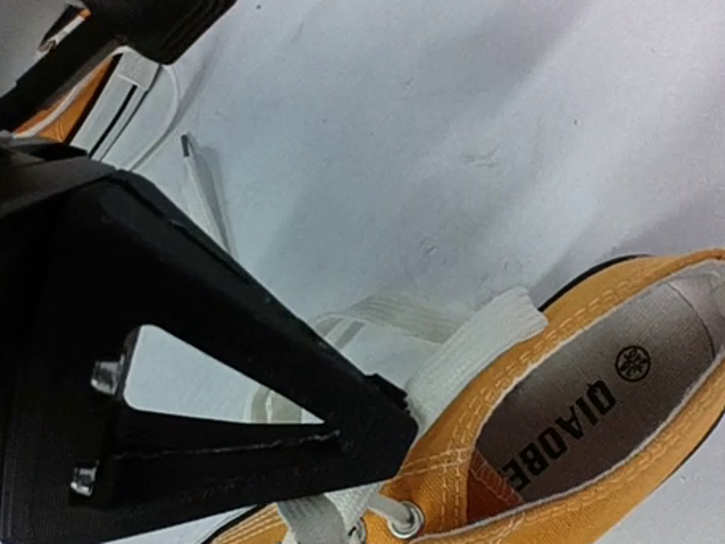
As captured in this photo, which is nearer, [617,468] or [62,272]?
[62,272]

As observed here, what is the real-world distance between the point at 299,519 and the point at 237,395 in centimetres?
12.5

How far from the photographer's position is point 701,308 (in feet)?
0.489

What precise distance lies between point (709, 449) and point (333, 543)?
0.133 metres

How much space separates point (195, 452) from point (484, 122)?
0.166 m

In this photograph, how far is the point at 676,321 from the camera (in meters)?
0.152

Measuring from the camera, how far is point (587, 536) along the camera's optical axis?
12.5cm

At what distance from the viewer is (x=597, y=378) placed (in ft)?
0.522

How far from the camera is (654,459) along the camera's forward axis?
0.114 m

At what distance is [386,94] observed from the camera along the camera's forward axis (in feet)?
0.756

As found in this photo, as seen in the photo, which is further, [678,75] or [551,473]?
[678,75]

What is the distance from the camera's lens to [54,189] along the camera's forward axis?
2.57 inches

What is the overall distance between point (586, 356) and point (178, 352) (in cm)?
17.5

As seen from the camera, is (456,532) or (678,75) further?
(678,75)

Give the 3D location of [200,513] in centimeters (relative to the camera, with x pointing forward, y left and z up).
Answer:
(9.4, 3.1, -4.6)

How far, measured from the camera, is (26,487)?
7.3 centimetres

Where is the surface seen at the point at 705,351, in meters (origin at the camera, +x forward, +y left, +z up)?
(0.147, -0.107, -0.024)
